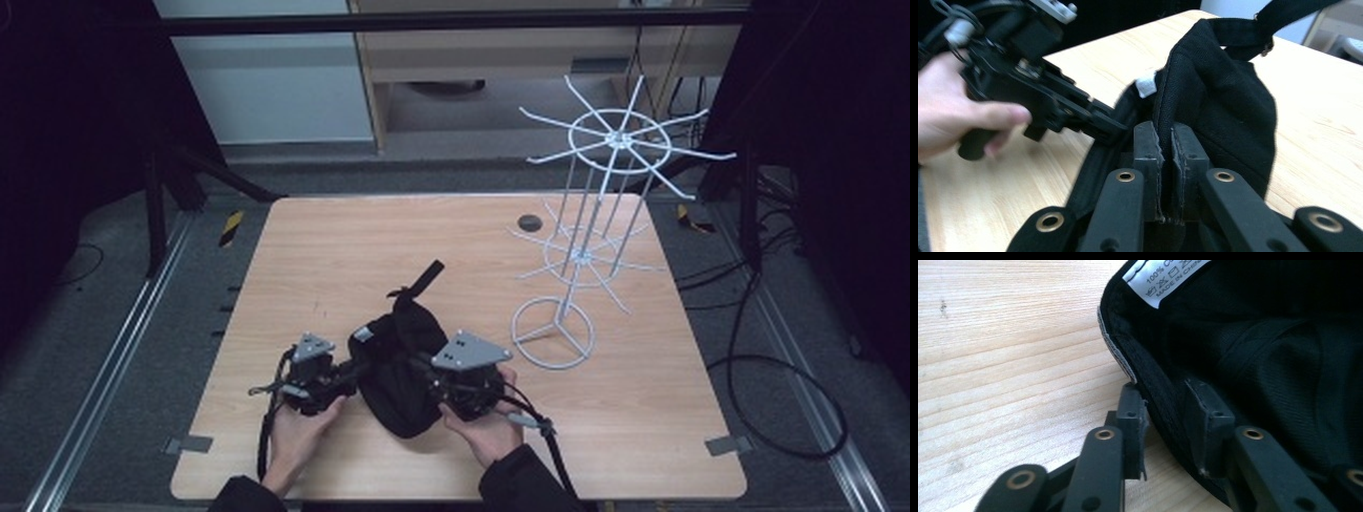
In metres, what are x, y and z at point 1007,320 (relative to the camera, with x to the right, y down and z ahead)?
(-0.085, -0.042, 0.144)

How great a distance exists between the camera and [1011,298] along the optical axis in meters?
0.15

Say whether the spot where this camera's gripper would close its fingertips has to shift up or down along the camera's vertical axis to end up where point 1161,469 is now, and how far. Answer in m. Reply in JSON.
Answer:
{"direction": "down", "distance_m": 0.035}

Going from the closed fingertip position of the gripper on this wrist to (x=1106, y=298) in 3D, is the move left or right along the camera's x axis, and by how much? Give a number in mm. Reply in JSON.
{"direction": "left", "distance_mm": 23}

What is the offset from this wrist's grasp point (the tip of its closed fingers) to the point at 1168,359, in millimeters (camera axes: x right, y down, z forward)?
(6, -22, 14)

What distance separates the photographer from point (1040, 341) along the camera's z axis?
0.14 metres

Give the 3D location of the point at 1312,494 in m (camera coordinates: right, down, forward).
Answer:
(0.036, 0.023, 0.047)

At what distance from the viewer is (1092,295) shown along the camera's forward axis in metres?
0.17

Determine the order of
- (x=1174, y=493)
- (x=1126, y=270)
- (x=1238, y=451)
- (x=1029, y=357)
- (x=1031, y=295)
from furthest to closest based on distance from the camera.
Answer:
(x=1031, y=295)
(x=1029, y=357)
(x=1174, y=493)
(x=1126, y=270)
(x=1238, y=451)

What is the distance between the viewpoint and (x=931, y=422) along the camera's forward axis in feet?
0.35

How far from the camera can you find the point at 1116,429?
7.1 cm

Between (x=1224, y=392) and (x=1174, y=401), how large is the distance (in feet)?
0.12

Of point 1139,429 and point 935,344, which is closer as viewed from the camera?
point 1139,429

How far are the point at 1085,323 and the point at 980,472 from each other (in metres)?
0.10

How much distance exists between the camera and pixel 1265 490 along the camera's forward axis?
49 mm

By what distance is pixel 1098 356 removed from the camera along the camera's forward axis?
144mm

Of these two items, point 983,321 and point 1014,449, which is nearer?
point 1014,449

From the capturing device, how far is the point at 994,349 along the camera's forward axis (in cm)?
13.2

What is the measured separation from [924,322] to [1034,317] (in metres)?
0.06

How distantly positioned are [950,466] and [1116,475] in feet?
0.30

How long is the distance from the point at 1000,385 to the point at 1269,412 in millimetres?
136

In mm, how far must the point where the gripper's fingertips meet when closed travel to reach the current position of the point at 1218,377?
33

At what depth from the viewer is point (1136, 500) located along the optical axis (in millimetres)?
108

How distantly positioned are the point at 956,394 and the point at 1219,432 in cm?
12.7

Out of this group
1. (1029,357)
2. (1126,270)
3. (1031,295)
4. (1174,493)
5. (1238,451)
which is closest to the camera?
(1238,451)

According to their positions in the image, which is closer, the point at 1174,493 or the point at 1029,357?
the point at 1174,493

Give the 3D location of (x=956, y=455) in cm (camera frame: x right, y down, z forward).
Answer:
(-8.3, 3.1, 10.1)
